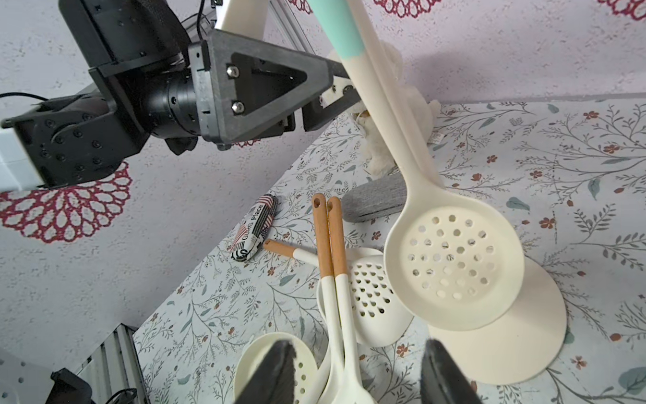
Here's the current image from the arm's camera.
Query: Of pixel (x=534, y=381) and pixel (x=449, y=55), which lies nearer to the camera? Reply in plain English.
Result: Out of pixel (x=534, y=381) and pixel (x=449, y=55), closest to the camera is pixel (x=534, y=381).
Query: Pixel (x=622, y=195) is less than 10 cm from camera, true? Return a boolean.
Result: false
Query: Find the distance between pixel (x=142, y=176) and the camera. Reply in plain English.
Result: Relative to the camera, pixel (x=142, y=176) sits at a depth of 74.9 cm.
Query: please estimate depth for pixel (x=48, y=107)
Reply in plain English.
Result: In camera coordinates, pixel (x=48, y=107) has a depth of 28.5 cm.
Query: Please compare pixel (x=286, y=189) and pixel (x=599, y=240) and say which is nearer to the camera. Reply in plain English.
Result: Out of pixel (x=286, y=189) and pixel (x=599, y=240), closest to the camera is pixel (x=599, y=240).
